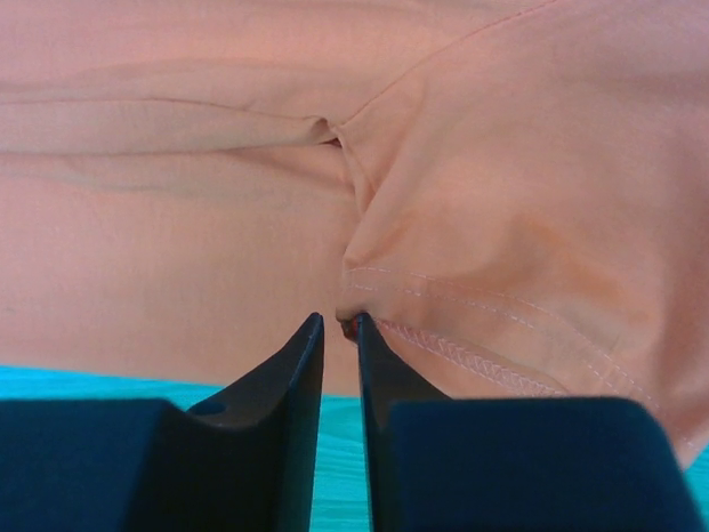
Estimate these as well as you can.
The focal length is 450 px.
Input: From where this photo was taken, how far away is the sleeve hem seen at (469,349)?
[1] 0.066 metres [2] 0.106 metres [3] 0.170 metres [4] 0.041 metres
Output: [3] 0.170 metres
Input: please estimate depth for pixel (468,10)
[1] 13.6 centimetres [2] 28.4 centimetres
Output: [1] 13.6 centimetres
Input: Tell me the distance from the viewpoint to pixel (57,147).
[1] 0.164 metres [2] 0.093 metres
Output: [1] 0.164 metres
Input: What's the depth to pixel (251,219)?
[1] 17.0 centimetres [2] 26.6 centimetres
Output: [1] 17.0 centimetres
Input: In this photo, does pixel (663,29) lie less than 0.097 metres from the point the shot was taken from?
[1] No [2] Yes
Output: [1] No
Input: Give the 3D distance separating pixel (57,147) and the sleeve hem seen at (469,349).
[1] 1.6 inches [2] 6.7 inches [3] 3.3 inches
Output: [2] 6.7 inches
